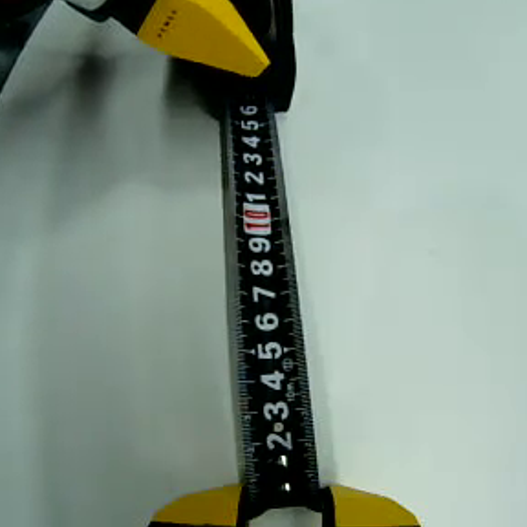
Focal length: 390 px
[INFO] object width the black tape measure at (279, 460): 0.022 m
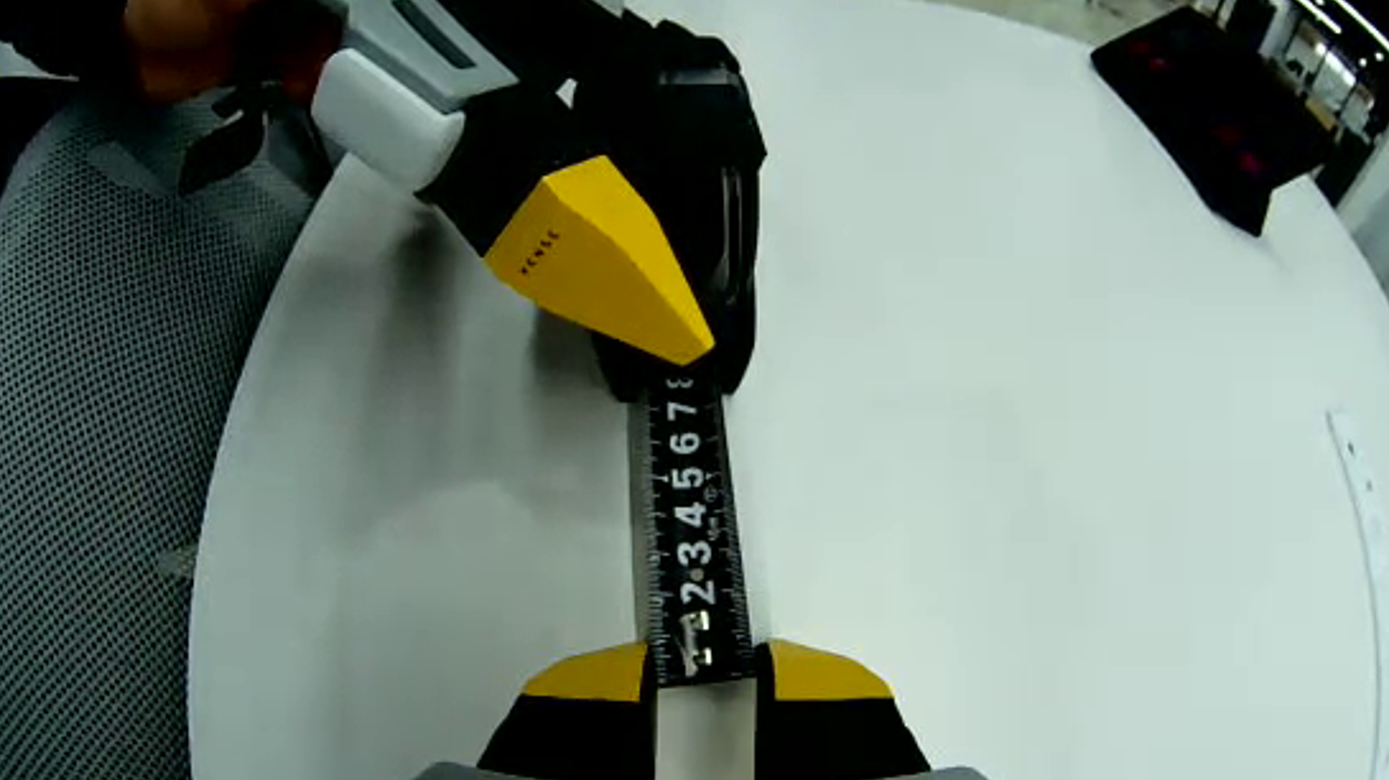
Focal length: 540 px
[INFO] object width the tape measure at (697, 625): 0.023 m
